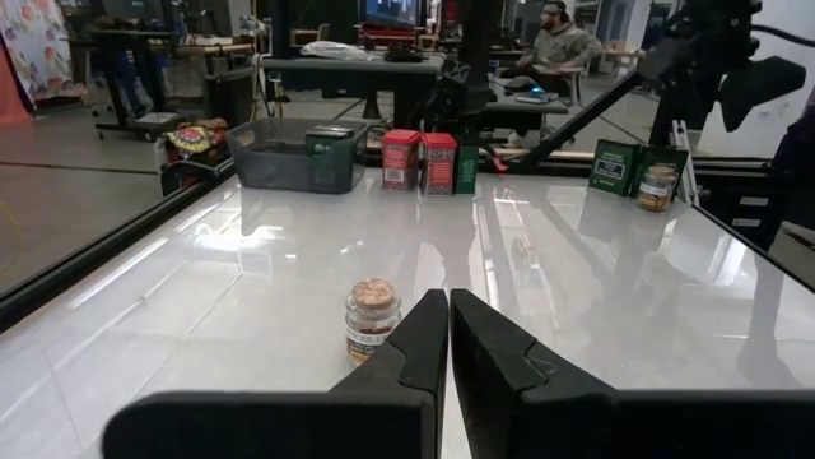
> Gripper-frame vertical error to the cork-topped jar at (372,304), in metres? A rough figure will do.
0.08 metres down
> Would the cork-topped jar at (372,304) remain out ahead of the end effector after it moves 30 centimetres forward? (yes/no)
No
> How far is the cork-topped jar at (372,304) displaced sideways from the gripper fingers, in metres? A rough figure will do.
0.04 metres left
